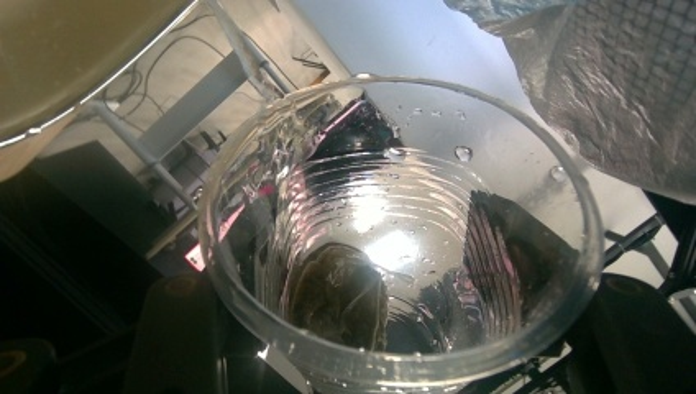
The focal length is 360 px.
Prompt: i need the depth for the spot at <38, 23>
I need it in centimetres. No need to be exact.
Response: 10

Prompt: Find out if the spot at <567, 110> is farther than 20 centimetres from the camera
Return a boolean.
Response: False

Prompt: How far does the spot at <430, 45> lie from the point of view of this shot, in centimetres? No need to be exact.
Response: 167

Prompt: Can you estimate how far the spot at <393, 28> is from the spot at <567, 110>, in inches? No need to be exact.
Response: 66

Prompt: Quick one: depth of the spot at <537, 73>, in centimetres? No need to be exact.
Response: 14

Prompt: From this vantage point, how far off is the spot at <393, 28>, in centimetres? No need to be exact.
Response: 164

